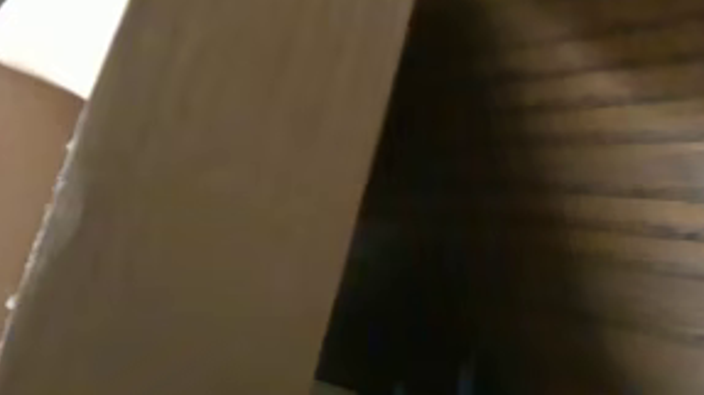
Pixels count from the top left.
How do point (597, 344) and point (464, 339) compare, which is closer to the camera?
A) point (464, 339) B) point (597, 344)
B) point (597, 344)
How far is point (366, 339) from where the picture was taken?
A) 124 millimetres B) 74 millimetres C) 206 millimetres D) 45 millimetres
C) 206 millimetres
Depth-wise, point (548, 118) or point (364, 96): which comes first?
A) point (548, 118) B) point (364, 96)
B) point (364, 96)
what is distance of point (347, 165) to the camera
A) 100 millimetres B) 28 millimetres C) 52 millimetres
A) 100 millimetres
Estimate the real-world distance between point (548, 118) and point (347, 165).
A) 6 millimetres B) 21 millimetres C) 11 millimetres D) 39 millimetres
D) 39 millimetres
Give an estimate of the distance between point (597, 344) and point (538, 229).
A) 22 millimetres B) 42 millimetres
A) 22 millimetres
